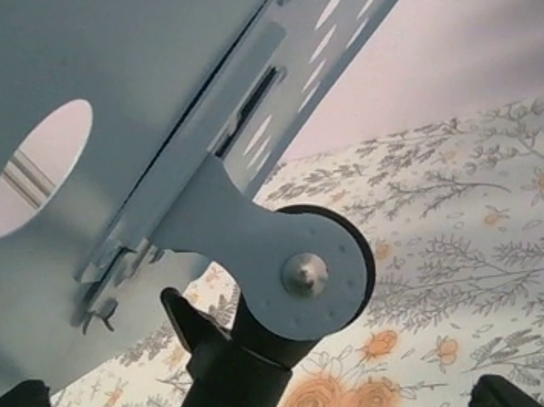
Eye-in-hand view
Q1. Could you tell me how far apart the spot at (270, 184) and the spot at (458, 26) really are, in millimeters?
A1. That's roughly 235 mm.

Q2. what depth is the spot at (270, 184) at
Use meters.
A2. Around 0.629 m.

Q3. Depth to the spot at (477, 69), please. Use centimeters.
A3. Looks like 49.0 cm.

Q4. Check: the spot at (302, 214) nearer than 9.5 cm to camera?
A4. no

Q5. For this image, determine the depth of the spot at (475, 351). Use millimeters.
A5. Estimated at 352 mm.

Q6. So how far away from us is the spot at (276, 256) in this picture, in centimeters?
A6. It's 20.1 cm away.

